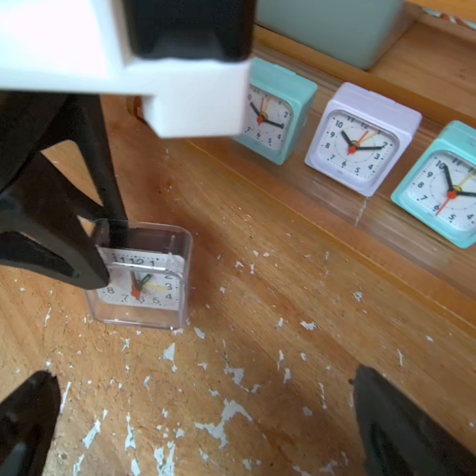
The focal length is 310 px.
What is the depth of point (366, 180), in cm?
24.4
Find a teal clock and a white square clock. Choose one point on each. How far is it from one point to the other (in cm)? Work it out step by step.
Teal clock: at (470, 182), depth ≈ 20.4 cm
White square clock: at (366, 129), depth ≈ 22.0 cm
Difference in the image plane ≈ 7.1 cm
Depth difference = 22.0 − 20.4 = 1.6 cm
Distance = √(difference in the image plane² + depth difference²) = √(7.1² + 1.6²) = 7.3 cm
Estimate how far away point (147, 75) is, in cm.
8.0
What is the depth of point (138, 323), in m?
0.21
